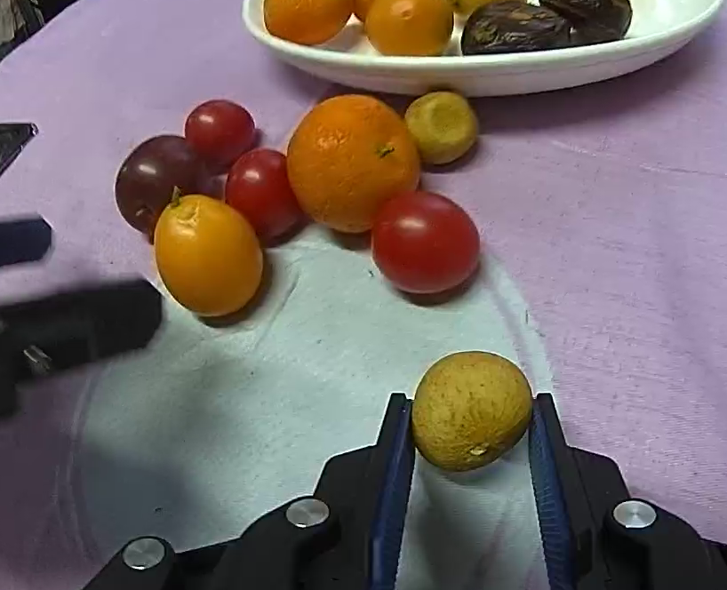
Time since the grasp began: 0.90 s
Q: Find how much deeper the surface at (701, 46) is than the small yellow-brown fruit at (472, 410) in this image.
A: 10.6 cm
Q: What's the distance between the small yellow-brown fruit at (472, 410) and the small yellow fruit at (441, 125)?
A: 11.1 cm
Q: Depth estimate for the surface at (486, 530), please.
A: 12.1 cm
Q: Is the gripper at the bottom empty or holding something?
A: The gripper is holding something between its fingers.
Q: What depth does the camera see the small yellow fruit at (441, 125) at?
A: 18.1 cm
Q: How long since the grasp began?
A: It has been 0.90 s since the grasp began.
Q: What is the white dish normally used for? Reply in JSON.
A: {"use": "holding or serving food"}
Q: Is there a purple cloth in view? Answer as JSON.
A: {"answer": "yes"}
